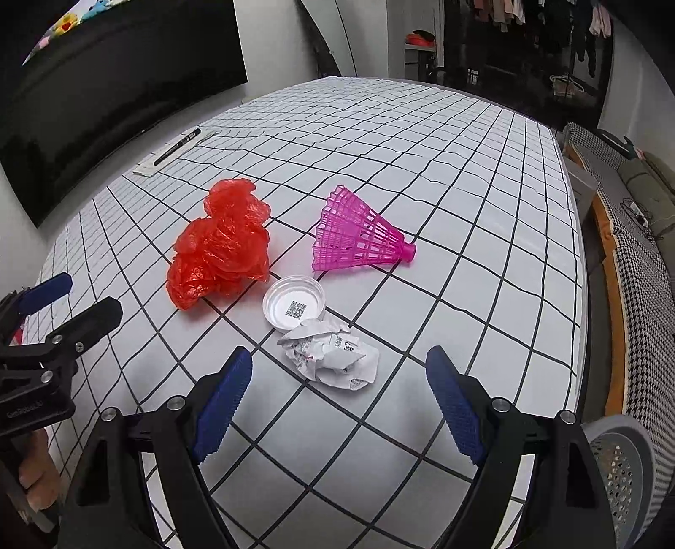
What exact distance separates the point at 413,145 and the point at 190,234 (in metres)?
0.303

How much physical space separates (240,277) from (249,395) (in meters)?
0.072

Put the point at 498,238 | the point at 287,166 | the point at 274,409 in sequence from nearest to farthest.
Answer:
the point at 274,409 < the point at 498,238 < the point at 287,166

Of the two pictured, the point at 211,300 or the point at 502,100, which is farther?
the point at 502,100

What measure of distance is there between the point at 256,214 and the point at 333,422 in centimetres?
12.8

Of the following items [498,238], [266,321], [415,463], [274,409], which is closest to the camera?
[415,463]

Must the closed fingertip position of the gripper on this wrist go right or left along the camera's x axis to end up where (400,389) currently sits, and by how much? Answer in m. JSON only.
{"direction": "right", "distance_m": 0.033}

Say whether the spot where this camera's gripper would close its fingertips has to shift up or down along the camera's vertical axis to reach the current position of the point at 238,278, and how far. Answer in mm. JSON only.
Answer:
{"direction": "up", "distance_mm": 43}

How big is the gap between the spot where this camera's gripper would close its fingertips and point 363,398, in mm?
27

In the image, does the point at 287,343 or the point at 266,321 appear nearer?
the point at 287,343

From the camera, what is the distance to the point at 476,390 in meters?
0.080

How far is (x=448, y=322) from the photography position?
0.154 meters

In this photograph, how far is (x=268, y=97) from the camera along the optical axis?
0.591 meters

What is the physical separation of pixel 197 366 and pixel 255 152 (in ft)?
0.998

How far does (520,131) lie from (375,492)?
0.662 metres

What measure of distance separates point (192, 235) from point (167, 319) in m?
0.075

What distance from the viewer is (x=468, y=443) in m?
0.065

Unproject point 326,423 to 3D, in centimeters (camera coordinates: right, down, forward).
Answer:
(-0.7, 7.2, 12.5)

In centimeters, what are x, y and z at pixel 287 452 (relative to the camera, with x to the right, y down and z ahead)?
(-2.8, 8.7, 11.6)

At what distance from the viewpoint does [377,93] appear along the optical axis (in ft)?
1.711

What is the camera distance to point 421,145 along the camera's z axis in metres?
0.307

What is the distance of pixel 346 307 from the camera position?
0.547 ft

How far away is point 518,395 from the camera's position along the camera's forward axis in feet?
0.394

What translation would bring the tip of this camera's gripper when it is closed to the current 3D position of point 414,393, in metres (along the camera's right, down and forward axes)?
(0.041, 0.022, 0.002)

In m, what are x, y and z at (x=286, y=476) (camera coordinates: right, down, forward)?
(-0.027, 0.099, 0.108)

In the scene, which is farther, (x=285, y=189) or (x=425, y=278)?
(x=285, y=189)

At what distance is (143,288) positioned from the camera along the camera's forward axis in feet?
0.624
